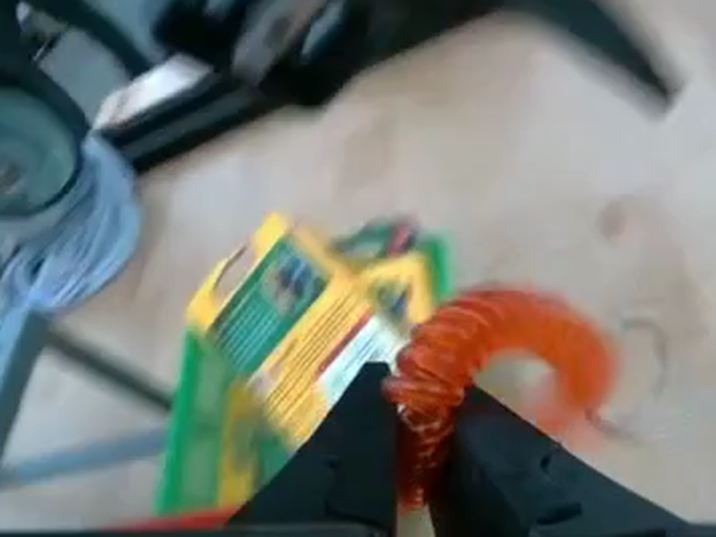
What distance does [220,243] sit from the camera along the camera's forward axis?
487 mm

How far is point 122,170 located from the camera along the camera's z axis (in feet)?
1.832

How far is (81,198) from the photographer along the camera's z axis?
0.514 meters

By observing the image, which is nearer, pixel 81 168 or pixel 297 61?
pixel 297 61

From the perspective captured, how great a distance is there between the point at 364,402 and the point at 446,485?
0.050 feet

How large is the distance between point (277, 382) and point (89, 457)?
0.206 meters

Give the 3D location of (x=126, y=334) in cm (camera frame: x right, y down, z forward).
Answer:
(-17.2, 4.9, 48.0)

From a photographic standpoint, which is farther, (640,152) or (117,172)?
(117,172)

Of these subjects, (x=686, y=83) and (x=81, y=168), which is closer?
(x=686, y=83)

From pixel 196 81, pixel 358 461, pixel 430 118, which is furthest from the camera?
pixel 196 81

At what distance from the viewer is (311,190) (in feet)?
1.531

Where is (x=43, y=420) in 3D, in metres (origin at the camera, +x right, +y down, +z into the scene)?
(-0.230, 0.111, 0.471)

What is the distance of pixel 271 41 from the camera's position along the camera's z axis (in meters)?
0.174

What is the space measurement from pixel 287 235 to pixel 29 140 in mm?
300

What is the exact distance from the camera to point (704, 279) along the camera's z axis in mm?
289

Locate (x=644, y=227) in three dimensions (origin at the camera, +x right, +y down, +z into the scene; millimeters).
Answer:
(139, -20, 319)

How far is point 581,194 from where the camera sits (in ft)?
1.143

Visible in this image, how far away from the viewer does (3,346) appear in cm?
27.8

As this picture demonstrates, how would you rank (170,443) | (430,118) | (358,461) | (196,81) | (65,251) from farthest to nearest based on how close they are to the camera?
1. (196,81)
2. (65,251)
3. (430,118)
4. (170,443)
5. (358,461)

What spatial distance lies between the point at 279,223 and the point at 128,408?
210mm

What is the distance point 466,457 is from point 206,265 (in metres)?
0.424

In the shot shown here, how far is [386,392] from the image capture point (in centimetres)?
9.3

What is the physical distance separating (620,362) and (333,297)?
0.129 metres
